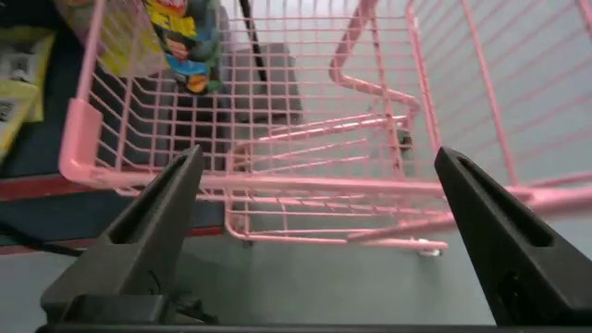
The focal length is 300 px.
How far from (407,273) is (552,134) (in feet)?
2.452

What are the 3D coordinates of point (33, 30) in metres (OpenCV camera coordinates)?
(-0.481, -0.253, 0.555)

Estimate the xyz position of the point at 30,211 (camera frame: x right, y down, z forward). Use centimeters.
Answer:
(-76.4, 12.6, 87.2)

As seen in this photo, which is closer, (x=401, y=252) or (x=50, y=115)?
(x=50, y=115)

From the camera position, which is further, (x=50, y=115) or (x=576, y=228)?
(x=576, y=228)

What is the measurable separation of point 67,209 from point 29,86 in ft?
1.604

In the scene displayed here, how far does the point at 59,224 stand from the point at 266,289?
62.3 centimetres

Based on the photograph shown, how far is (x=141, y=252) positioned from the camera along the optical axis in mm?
74

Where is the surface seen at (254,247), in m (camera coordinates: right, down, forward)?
(-0.127, 0.249, 0.946)

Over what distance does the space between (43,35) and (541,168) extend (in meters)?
1.430

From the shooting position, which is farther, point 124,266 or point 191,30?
point 191,30

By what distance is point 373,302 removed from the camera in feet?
2.944

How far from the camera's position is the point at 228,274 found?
3.048 feet

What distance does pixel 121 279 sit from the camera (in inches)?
2.58

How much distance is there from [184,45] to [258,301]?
2.585ft

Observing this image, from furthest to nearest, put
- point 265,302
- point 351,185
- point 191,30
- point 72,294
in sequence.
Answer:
point 265,302 → point 191,30 → point 351,185 → point 72,294

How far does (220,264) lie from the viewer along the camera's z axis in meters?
0.937

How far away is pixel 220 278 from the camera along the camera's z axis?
0.926m

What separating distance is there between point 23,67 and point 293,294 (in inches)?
32.24

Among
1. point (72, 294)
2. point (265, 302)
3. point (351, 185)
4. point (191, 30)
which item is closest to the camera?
point (72, 294)

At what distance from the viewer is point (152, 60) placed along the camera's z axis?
0.509 meters

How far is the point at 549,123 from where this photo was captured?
3.568 feet

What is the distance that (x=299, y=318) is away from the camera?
88.7 centimetres
